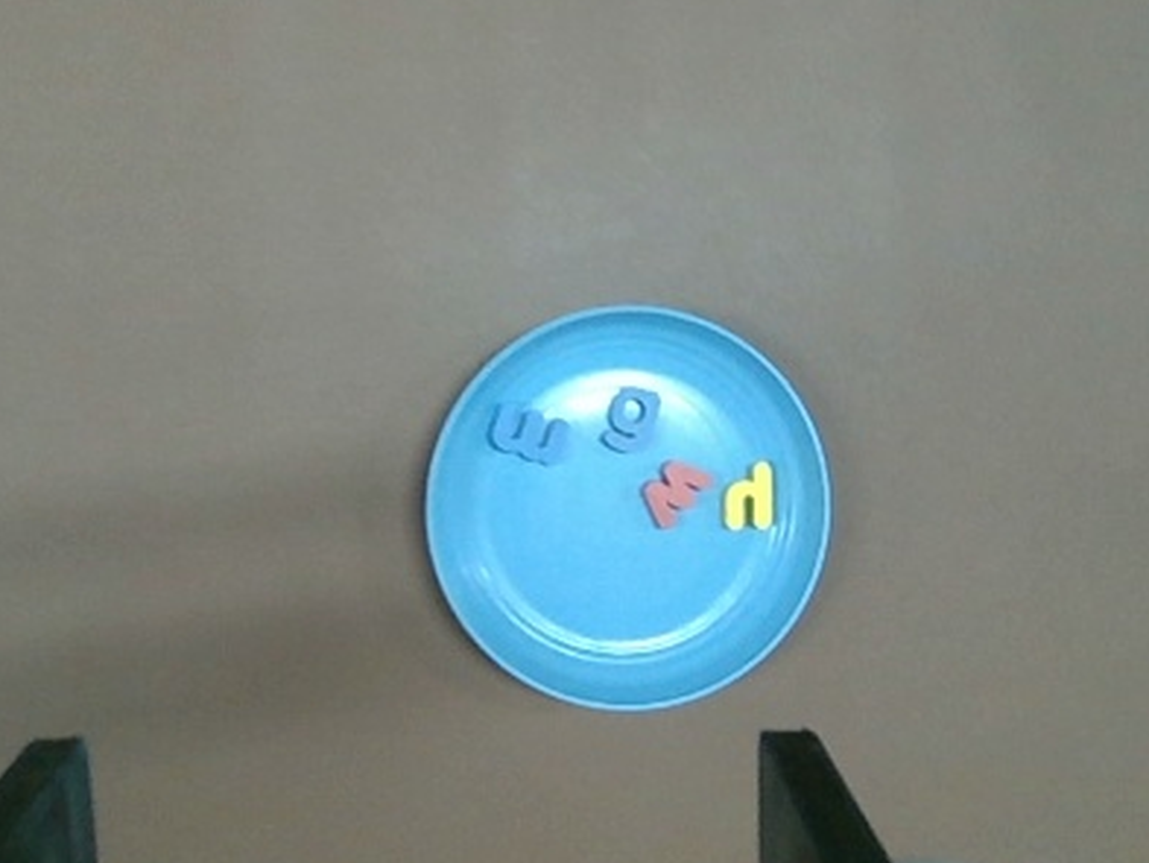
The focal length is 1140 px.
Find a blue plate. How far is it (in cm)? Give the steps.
Pixel: (630, 472)
Endpoints: (628, 308), (628, 709)
Apparent span = 709 − 308 = 401 px
Real span ≈ 19.7 cm
Distance = focal length × real span ÷ apparent span = 1140 × 19.7 ÷ 401 = 56.0 cm
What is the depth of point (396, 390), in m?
0.574
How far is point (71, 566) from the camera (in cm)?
56.6
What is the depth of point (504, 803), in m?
0.574
